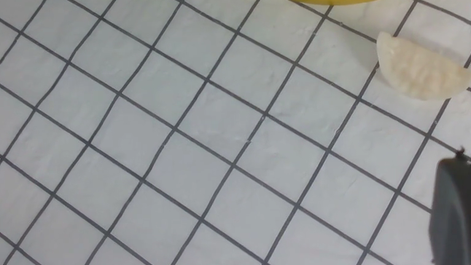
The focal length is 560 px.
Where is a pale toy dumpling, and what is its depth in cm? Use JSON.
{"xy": [422, 74], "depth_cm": 34.7}
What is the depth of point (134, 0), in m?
0.415
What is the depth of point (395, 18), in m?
0.379
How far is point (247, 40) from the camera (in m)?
0.391
